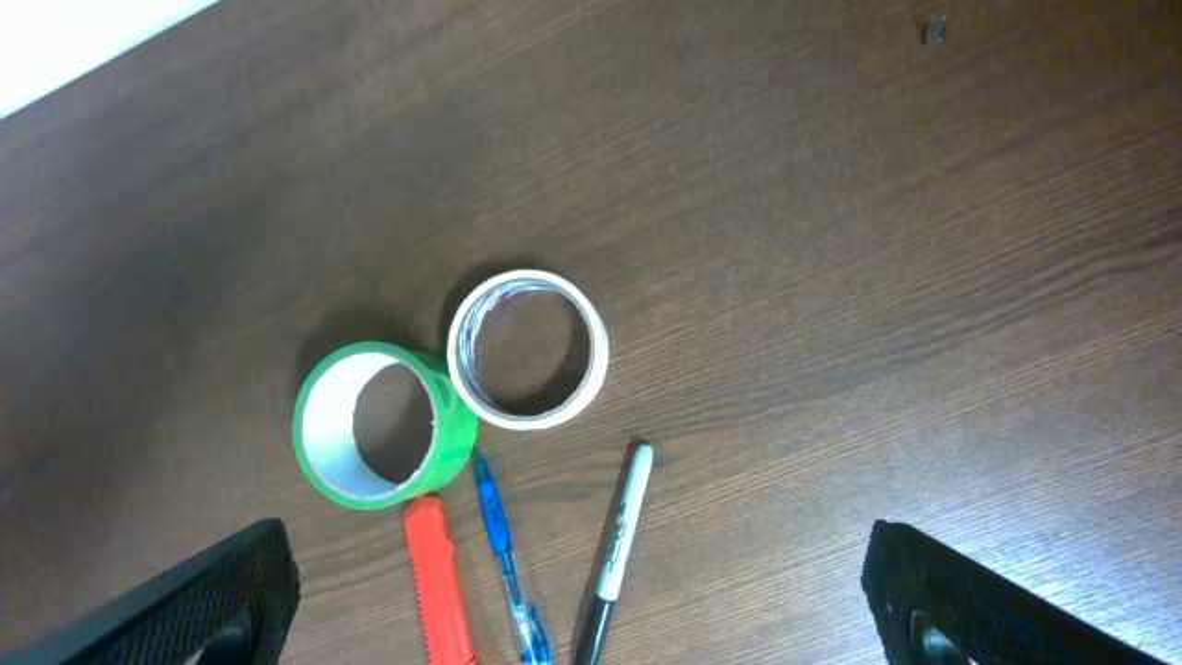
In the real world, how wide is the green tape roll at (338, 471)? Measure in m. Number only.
0.092
